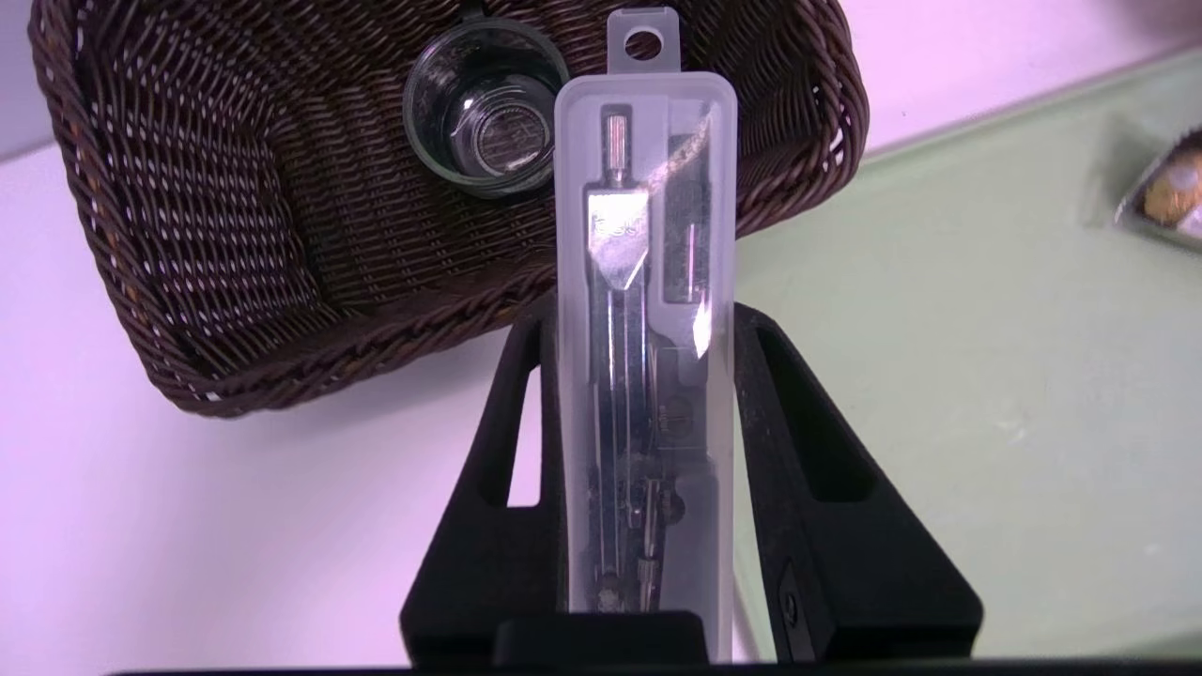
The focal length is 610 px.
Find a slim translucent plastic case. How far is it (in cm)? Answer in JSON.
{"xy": [644, 118], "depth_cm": 15.4}
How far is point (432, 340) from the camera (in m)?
0.229
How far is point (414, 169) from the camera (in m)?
0.327
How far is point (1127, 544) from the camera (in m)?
0.283
